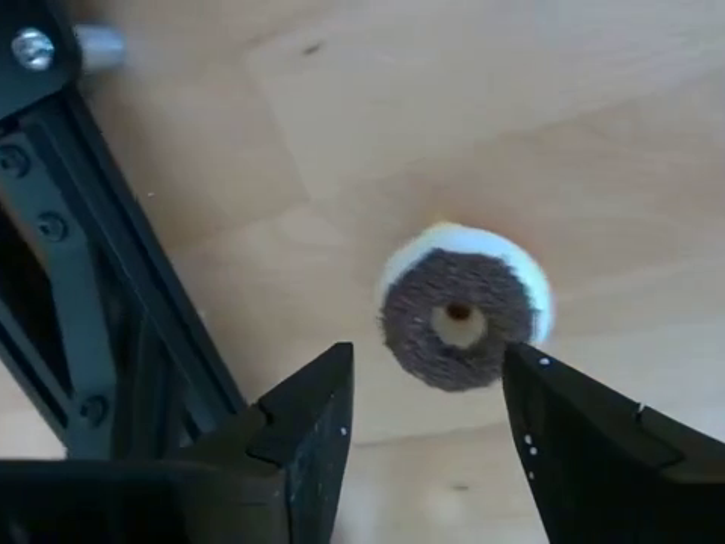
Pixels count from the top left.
camera range to the small chocolate donut located at column 458, row 307	134 millimetres
depth gap the surface at column 245, row 257 vs the surface at column 185, row 35	26 millimetres
est. distance the small chocolate donut located at column 458, row 307 to the surface at column 322, row 59	77 millimetres
the surface at column 399, row 271 depth from viewpoint	136 millimetres
the surface at column 322, row 59 vs the surface at column 369, row 322 closest	The surface at column 322, row 59
the surface at column 571, row 491 distance from lens	72 millimetres
camera depth of the surface at column 508, row 354	98 millimetres
